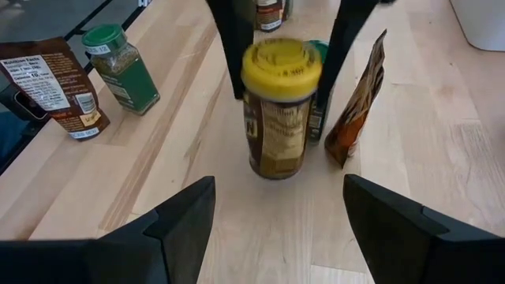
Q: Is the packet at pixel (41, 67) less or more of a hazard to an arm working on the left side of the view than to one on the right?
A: More.
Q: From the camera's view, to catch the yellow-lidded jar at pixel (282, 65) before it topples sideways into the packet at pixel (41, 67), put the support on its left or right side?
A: Left.
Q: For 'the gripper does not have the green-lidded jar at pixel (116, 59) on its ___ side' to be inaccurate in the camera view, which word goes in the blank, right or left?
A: Left.
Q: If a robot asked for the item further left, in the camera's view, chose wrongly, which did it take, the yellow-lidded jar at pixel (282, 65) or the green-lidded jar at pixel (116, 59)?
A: The yellow-lidded jar.
